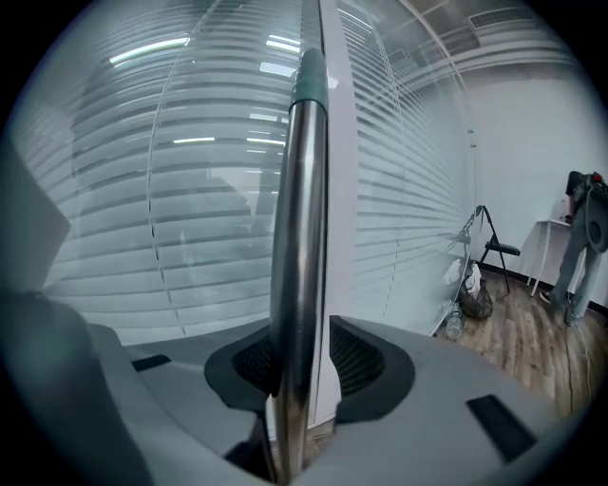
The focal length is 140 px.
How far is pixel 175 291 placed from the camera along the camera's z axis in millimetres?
102

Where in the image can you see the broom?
(300, 237)
